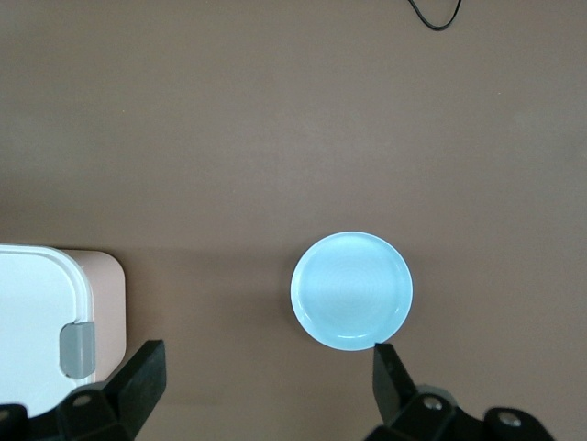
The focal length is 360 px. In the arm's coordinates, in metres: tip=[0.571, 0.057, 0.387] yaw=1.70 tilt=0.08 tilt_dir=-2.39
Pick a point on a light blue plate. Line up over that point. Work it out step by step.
Light blue plate: at (351, 280)
Spot straight below the gripper: (299, 248)
Gap right in the image ~ 0.081 m
Gap up in the image ~ -0.051 m
Image right, in the arm's axes = (cos(yaw), sin(yaw)) = (cos(1.70), sin(1.70)) = (-0.129, 0.992)
Image up, in the arm's axes = (-sin(yaw), cos(yaw)) = (-0.992, -0.129)
Move = gap right * image right + gap up * image up = 0.081 * (-0.129, 0.992) + (-0.051) * (-0.992, -0.129) = (0.040, 0.087) m
Target = tip + move = (0.571, 0.057) + (0.040, 0.087) = (0.611, 0.144) m
Distance to move = sqrt(0.040**2 + 0.087**2) = 0.096 m
Lined up to begin with (within 0.02 m)? 0.096 >= 0.02, so no
